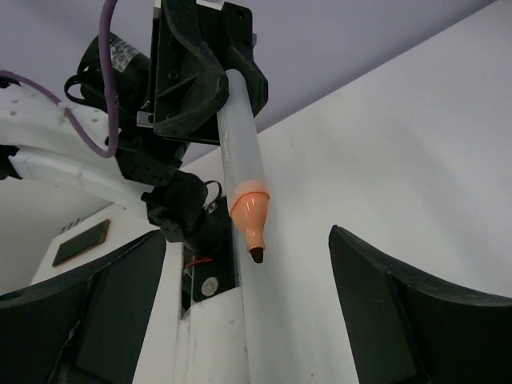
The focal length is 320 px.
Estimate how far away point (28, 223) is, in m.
0.839
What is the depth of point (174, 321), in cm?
47.4
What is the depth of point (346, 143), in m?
0.528
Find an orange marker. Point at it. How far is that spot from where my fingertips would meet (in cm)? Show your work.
Where the fingertips would meet: at (246, 235), depth ≈ 14.9 cm
Orange marker: at (244, 175), depth ≈ 13.1 cm
Forward = object depth - fingertip depth = 13.1 - 14.9 = -1.8 cm
Right of the fingertips ≈ 0.0 cm
Down from the fingertips ≈ -2.7 cm
Total distance = √(forward² + right² + down²) = √((-1.8)² + 0.0² + (-2.7)²) = 3.2 cm
